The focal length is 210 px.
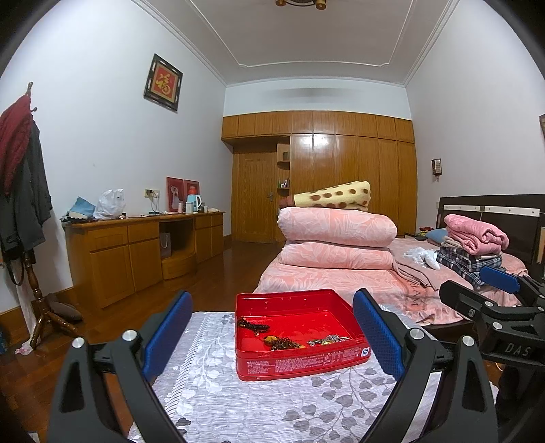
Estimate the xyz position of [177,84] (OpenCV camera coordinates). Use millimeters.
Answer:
(-1308, -2021, 2121)

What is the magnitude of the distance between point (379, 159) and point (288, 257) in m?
2.958

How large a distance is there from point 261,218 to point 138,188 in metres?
2.527

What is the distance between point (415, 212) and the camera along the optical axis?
3048 mm

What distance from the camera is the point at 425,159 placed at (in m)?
2.621

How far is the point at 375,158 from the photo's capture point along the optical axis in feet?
10.154

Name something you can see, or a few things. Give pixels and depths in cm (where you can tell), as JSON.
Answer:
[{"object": "red tin", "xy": [300, 361], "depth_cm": 28.5}, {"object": "beaded bracelets", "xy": [282, 342]}]

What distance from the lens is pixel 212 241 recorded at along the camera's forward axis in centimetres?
267.7

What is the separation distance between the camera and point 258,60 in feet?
8.716

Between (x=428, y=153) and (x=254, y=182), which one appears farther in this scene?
(x=254, y=182)

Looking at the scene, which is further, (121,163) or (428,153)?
(428,153)

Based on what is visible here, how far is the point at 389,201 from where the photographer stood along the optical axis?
3.136 metres

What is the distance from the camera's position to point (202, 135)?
9.779ft

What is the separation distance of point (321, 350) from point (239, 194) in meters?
4.047

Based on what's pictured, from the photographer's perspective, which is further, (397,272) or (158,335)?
(397,272)

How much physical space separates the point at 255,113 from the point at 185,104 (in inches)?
56.09

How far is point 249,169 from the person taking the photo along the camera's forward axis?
4.060 m

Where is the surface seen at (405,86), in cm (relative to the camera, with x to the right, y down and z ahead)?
(261.9, -287.0, 273.2)
